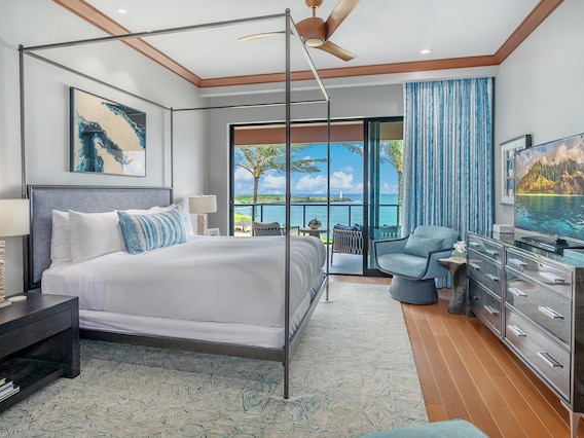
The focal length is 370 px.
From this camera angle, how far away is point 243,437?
187cm

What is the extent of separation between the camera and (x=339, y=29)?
12.7ft

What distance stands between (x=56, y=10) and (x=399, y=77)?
384 centimetres

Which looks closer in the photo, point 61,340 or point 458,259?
point 61,340

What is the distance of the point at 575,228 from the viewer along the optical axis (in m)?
2.52

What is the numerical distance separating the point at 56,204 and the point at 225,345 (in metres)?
1.88

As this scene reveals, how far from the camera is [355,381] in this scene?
2438mm

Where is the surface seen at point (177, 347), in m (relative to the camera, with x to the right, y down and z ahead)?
(-0.75, 0.84, 2.41)

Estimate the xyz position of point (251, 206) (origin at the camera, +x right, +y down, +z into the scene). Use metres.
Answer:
(-0.71, -0.22, 6.44)

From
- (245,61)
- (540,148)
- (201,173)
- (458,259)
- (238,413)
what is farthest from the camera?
(201,173)

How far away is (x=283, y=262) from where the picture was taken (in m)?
2.55

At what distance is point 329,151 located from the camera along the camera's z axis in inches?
169

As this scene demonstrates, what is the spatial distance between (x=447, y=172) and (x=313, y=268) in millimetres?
2718

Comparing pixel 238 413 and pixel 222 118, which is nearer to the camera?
pixel 238 413

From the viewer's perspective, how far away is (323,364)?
2.68 meters

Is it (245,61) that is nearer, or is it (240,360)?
(240,360)

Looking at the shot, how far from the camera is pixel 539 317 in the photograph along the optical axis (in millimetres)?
2341

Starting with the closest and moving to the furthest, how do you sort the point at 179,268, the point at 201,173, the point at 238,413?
the point at 238,413 < the point at 179,268 < the point at 201,173

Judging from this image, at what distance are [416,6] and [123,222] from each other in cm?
326

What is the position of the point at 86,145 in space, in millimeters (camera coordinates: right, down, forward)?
(-1885, -675, 3390)

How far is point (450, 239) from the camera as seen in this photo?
4346mm

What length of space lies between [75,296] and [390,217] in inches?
164

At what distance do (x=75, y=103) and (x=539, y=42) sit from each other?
4.28 meters
